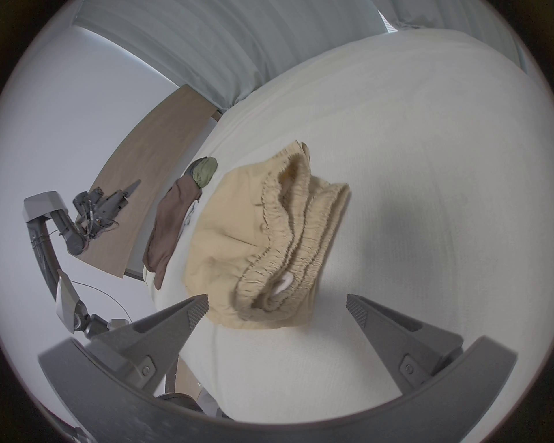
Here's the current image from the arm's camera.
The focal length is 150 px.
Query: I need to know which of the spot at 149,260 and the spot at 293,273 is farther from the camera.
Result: The spot at 149,260
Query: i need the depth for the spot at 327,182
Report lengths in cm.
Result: 16.4 cm
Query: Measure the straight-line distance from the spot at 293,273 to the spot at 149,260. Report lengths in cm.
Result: 58.2 cm
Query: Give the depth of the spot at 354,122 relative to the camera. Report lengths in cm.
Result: 17.9 cm
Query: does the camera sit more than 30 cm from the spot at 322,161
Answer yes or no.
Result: No
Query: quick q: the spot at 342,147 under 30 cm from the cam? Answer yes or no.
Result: Yes
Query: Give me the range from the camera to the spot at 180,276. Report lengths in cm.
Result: 31.2 cm
